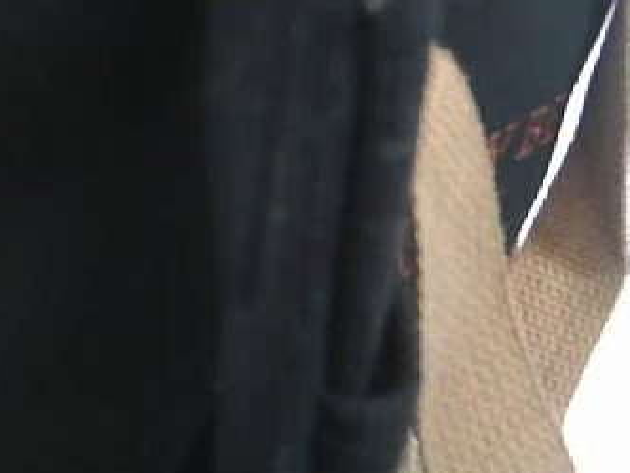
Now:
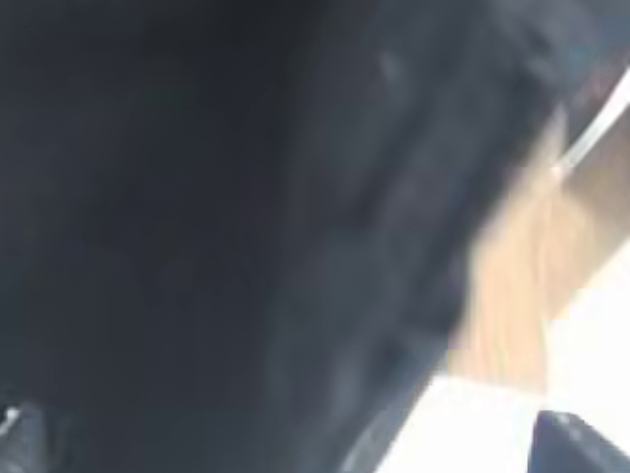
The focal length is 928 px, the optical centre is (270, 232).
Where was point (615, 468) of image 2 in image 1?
on the gripper
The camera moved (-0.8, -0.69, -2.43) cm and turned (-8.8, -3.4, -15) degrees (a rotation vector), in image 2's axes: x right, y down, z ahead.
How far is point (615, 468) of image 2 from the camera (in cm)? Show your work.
Match in image 1: it moves with the camera, so can't triangulate
Depth by eye ≈ 10.0 cm
